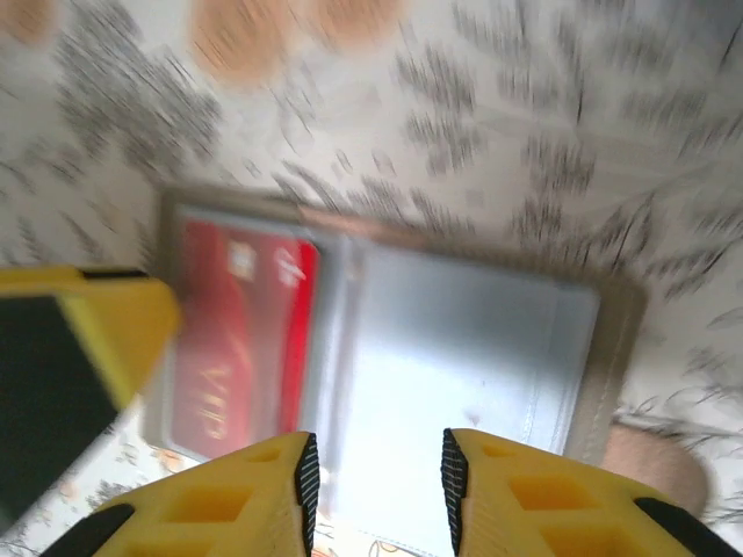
(1) Tell me how much farther the gripper must advance to line up with the red card seen at (x=238, y=331). (Unit: cm)
Solution: Along the tool axis, the red card seen at (x=238, y=331) sits beyond the tool tip by 6.1 cm.
(2) In the left-right direction, how far is the red card seen at (x=238, y=331) from the fingers in cm?
Solution: The lateral shift required before the jaws line up with the red card seen at (x=238, y=331) is 4.7 cm left.
